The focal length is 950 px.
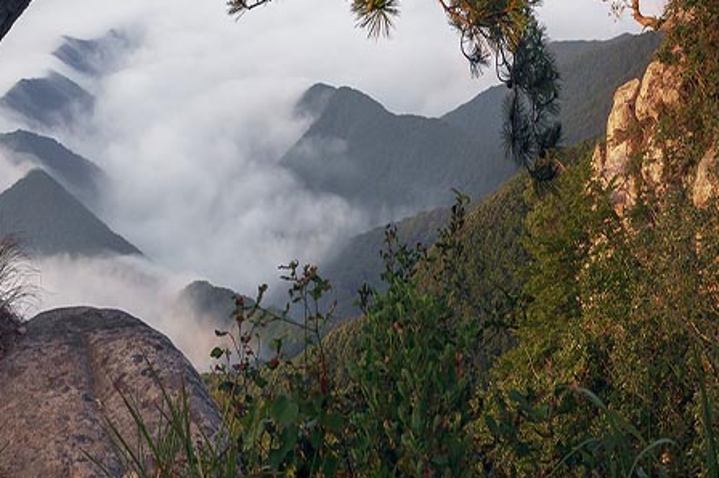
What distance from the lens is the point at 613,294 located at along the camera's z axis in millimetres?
29017

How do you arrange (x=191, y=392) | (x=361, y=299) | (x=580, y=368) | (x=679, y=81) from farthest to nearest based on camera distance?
(x=679, y=81) → (x=580, y=368) → (x=191, y=392) → (x=361, y=299)

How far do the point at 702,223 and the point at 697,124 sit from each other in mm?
11511

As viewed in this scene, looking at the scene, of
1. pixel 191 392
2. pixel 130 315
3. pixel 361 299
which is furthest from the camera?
pixel 130 315

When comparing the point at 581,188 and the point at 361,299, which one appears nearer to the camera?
the point at 361,299

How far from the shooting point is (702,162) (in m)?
27.7

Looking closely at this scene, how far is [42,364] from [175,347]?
0.85m

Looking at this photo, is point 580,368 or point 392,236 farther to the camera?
point 580,368

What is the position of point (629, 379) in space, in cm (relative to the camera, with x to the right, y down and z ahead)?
(667, 346, 2298)

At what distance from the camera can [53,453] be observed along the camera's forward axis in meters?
5.00

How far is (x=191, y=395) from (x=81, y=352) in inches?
46.7

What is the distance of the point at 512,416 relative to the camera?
327 centimetres

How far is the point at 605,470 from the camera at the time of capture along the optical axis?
3.48 m

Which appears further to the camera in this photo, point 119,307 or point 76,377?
point 119,307

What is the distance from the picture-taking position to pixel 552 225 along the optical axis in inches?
1513

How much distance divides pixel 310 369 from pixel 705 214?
19.9 m

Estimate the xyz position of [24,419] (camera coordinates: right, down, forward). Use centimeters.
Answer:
(-191, 103, 548)

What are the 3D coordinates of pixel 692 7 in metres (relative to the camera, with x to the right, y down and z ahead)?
(11.18, -7.79, 31.54)

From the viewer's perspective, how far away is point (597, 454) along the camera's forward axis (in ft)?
10.1

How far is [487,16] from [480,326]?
491 cm

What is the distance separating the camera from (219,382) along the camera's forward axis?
361 centimetres

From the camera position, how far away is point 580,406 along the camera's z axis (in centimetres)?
345

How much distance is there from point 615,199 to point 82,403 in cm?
3464
